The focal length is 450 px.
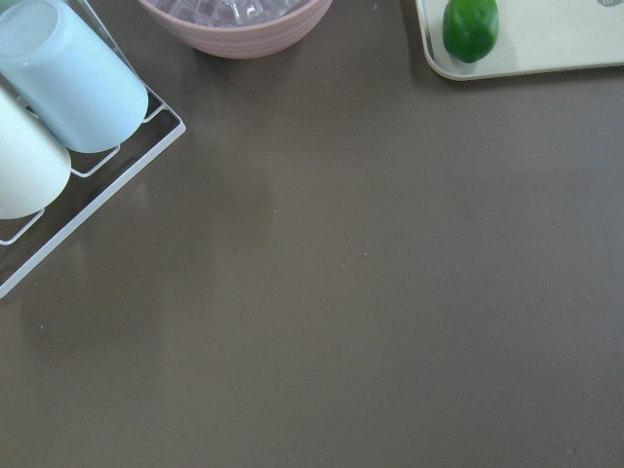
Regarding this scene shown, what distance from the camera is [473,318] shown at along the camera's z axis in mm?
394

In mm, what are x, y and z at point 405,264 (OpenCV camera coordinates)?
(82, 25, 404)

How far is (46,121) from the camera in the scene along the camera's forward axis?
0.31m

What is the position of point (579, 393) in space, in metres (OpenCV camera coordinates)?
(0.225, 0.132, 0.381)

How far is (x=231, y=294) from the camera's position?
1.305ft

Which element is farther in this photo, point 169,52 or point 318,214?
point 169,52

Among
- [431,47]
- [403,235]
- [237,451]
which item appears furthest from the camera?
[431,47]

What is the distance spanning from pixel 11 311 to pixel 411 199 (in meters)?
0.37

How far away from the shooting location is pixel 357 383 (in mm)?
382

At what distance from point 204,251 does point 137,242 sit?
0.06m

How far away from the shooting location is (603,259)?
40.5 cm

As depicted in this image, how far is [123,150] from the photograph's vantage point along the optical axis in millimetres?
421

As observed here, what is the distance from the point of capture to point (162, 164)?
16.66 inches

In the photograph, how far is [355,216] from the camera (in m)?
0.41

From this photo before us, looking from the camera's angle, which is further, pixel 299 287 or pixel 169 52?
pixel 169 52

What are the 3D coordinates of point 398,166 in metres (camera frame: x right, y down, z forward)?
(0.080, -0.066, 0.423)

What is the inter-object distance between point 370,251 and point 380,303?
1.87 inches

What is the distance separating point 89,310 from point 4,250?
97 mm

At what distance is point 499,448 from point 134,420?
303mm

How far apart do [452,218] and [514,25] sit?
8.37 inches

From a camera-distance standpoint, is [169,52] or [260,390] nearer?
[260,390]

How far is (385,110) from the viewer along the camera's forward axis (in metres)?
0.43

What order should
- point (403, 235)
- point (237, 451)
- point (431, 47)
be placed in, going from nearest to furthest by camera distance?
point (237, 451) < point (403, 235) < point (431, 47)
